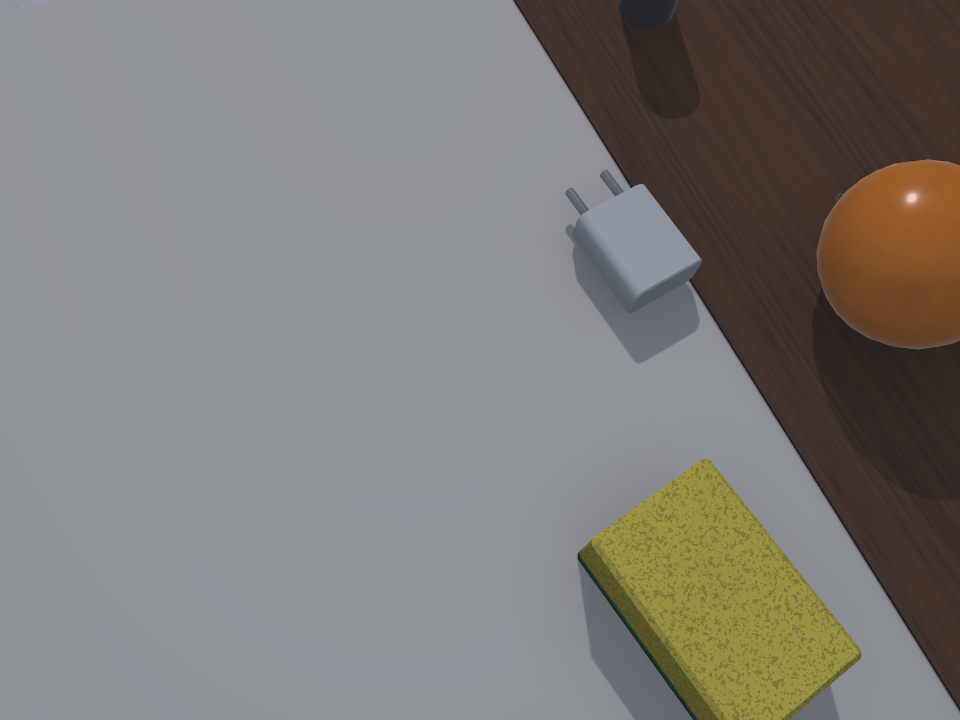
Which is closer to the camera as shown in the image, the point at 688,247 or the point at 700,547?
the point at 700,547

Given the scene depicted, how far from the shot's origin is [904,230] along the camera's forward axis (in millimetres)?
338

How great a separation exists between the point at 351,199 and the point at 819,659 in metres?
0.267

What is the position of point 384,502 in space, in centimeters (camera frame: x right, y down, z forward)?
(-3.8, 5.7, 35.6)

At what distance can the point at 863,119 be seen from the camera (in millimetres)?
437

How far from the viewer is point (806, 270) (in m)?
0.404

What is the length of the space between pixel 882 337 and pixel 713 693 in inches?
6.29

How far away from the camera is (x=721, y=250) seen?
40.5cm

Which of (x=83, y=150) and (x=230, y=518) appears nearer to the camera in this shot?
(x=230, y=518)

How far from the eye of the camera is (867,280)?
347 millimetres

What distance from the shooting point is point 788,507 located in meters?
0.366

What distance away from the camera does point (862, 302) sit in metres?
0.354

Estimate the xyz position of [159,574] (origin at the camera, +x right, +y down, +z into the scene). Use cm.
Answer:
(-12.2, 8.2, 34.1)

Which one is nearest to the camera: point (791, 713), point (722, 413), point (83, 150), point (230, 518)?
point (791, 713)

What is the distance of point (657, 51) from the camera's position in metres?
0.444

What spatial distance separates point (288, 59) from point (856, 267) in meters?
0.275

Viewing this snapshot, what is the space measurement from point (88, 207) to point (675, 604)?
0.977 ft

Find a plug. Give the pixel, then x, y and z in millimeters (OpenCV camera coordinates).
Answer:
[633,244], at (65, -49, 380)
